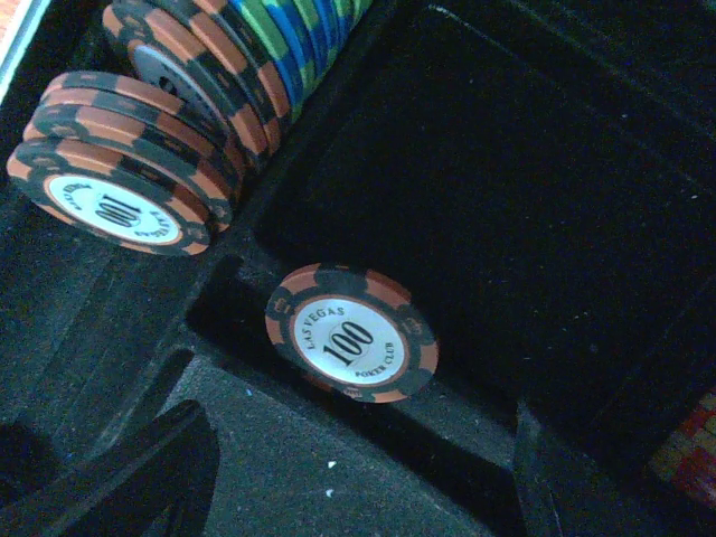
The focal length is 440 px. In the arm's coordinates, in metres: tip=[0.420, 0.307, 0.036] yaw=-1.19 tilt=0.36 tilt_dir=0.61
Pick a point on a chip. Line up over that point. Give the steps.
Chip: at (341, 321)
Going straight down, the gripper lands at: (367, 403)
Gap right in the image ≈ -0.005 m
Gap up in the image ≈ 0.022 m
Image right, in the arm's axes = (cos(yaw), sin(yaw)) = (cos(-1.19), sin(-1.19)) = (0.372, -0.928)
Image up, in the arm's axes = (-sin(yaw), cos(yaw)) = (0.928, 0.372)
Move = gap right × image right + gap up × image up = -0.005 × (0.372, -0.928) + 0.022 × (0.928, 0.372) = (0.019, 0.013) m
Goal = tip + move = (0.420, 0.307) + (0.019, 0.013) = (0.439, 0.320) m
Length of the move = √(0.019² + 0.013²) = 0.023 m
Lined up to begin with (within 0.02 m)? 0.023 ≥ 0.02, so no
